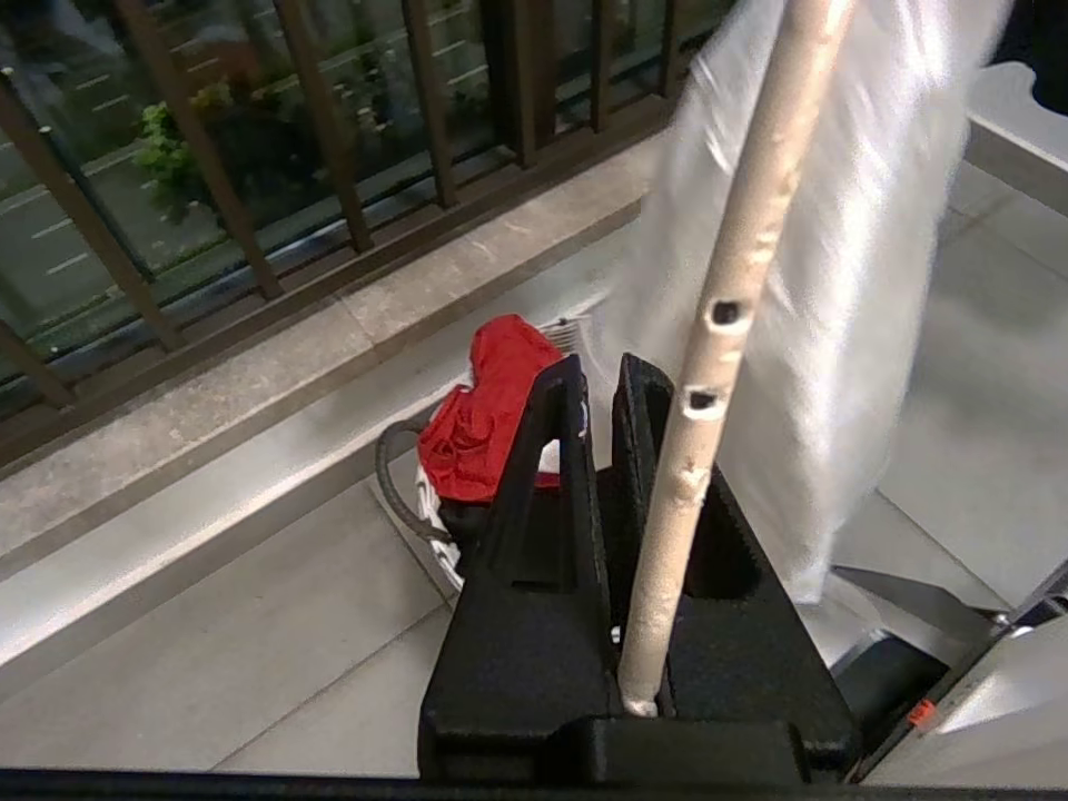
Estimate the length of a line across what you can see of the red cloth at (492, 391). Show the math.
True size ~ 20.3 cm
Edges: (441, 497), (526, 323)
Size in the image = sqrt((526 - 441)**2 + (497 - 323)**2) = 194 px
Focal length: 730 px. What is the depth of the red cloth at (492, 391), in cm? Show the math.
Distance = focal length * true size / size in the image = 730 * 20.3 / 194 = 76.4 cm
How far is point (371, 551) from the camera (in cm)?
104.8
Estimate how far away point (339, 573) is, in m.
1.030
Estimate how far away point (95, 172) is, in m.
0.678
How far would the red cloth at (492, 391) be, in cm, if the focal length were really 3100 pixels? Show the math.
Distance = focal length * true size / size in the image = 3100 * 20.3 / 194 = 324.4 cm
